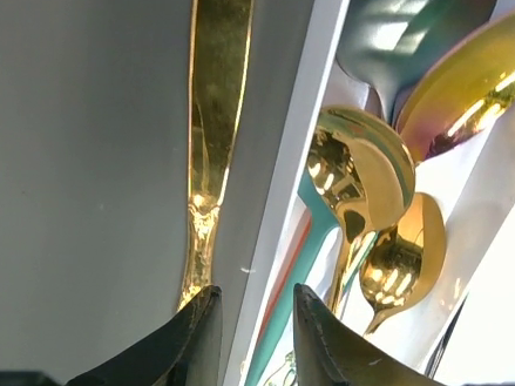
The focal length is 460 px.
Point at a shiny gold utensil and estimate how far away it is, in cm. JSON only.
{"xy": [463, 94], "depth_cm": 14.3}
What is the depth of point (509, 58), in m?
0.135
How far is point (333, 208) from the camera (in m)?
0.173
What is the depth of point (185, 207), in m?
0.190
